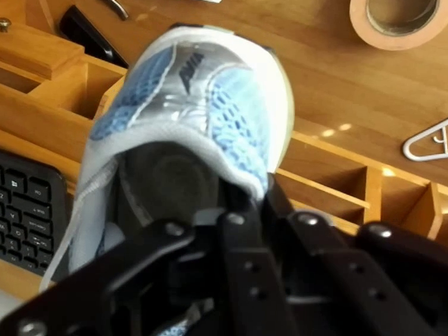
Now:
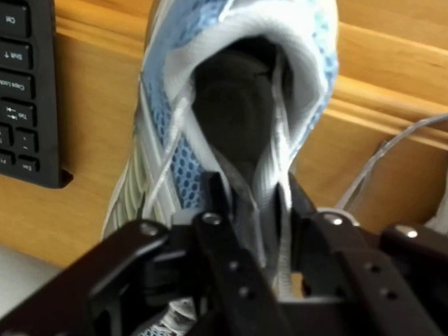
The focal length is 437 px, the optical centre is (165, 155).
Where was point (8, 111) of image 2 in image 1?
[34, 239]
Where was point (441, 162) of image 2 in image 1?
hidden
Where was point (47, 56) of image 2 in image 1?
[61, 213]
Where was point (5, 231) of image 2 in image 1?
[28, 294]
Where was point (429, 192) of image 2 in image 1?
hidden
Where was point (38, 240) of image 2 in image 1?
hidden
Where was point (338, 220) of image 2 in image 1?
on the gripper
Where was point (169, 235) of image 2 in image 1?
on the gripper
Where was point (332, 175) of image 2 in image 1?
hidden
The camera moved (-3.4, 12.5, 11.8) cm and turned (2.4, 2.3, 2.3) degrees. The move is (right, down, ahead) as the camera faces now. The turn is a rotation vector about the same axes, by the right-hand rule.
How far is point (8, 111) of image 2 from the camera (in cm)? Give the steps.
Same point in image 1: (34, 239)
Lens distortion: small
With the camera's turn undone = (34, 239) rotated by (-2.4, -2.3, -2.3) degrees = (17, 265)
Disparity in y = 265 - 111 = 154 px
Pixels from centre = 265 - 155 = 110 px
Depth = (focal length * move down - pixels from centre * move ahead) / disparity = (437 * 12.5 - 110 * 11.8) / 154 = (5462.5 - 1298) / 154 = 4164.5 / 154 = 27.0 cm
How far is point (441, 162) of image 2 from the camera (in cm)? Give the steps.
Same point in image 1: hidden, so can't triangulate
Estimated depth: about 22.7 cm
